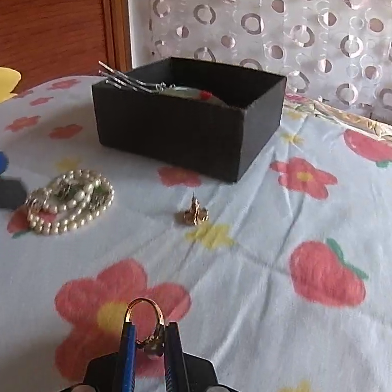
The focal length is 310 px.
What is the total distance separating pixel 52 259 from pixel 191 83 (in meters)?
0.240

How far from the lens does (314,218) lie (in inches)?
7.94

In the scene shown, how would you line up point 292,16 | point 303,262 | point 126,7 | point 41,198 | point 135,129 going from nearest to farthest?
1. point 303,262
2. point 41,198
3. point 135,129
4. point 292,16
5. point 126,7

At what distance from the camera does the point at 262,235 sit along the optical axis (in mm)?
185

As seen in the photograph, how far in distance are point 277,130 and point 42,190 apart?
227 mm

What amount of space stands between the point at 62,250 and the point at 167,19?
2.273 m

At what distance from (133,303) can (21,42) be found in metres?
1.053

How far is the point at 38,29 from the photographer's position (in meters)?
0.881

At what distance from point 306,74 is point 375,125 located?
2.865 ft

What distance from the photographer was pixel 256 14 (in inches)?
69.88

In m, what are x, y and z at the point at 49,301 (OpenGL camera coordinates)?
(-0.072, -0.051, -0.137)

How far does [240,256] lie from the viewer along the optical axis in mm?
170

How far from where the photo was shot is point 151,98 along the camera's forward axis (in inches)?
8.49

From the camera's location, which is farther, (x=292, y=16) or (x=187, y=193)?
(x=292, y=16)

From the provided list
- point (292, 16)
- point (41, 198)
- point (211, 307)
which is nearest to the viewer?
point (211, 307)

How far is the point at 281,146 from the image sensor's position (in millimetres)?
281

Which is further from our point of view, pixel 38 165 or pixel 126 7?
pixel 126 7

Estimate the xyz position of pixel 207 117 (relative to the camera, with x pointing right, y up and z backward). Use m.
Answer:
(0.009, 0.052, -0.204)

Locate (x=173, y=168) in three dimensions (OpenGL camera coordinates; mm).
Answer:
(-17, 21, -238)

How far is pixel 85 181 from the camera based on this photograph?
0.213 m

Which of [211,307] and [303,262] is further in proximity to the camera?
[303,262]

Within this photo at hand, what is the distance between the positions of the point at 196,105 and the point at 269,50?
1.980 m

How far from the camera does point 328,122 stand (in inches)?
13.70
